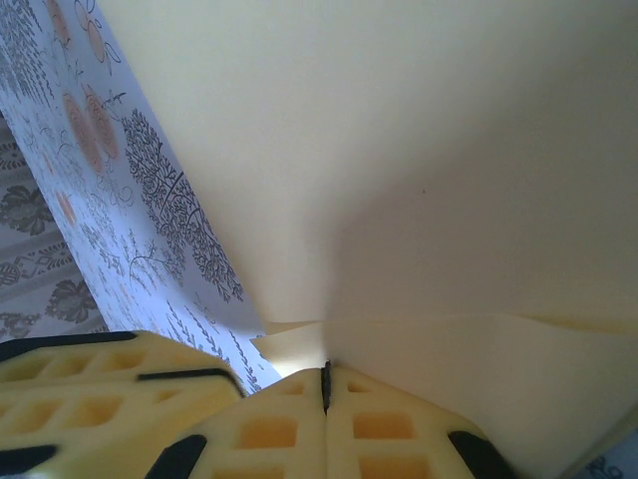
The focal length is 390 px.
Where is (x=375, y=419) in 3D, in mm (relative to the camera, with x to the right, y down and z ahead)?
(10, 33, 70)

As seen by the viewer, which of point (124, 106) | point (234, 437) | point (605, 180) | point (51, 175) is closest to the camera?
point (605, 180)

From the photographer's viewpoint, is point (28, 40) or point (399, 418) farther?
point (28, 40)

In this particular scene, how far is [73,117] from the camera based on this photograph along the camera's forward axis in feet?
0.629

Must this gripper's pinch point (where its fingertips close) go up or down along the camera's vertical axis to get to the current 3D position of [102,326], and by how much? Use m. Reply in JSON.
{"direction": "down", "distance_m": 0.097}

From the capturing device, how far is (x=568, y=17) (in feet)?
0.114

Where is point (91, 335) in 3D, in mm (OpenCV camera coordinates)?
(-67, 28, 111)

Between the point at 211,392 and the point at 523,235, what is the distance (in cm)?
7.4

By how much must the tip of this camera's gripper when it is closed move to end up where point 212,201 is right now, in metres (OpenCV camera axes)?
(-0.031, -0.046, 0.014)

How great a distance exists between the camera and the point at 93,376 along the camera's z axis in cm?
9.3

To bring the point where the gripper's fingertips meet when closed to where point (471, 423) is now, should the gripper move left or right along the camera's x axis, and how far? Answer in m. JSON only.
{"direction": "right", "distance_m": 0.024}

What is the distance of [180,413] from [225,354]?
0.253 feet

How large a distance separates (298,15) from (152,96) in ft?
0.226

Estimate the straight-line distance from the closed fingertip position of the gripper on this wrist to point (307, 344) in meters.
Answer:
0.011

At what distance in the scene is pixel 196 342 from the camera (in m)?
0.187

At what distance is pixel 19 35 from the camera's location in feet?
0.676

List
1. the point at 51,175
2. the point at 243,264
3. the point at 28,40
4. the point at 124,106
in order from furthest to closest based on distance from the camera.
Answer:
the point at 51,175, the point at 28,40, the point at 124,106, the point at 243,264

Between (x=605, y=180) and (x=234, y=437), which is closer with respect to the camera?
(x=605, y=180)

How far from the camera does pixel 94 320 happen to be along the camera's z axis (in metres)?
0.571

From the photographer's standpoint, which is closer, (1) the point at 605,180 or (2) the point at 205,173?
(1) the point at 605,180

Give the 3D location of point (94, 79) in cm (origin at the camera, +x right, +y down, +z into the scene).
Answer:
(-8.5, -5.9, 14.3)

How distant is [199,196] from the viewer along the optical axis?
113 millimetres

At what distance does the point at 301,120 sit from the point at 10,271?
1.950 feet

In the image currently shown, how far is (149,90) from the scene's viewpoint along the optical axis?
0.110 m

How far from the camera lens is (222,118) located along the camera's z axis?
0.086m

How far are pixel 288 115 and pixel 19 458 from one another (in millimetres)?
78

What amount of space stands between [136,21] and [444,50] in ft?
0.291
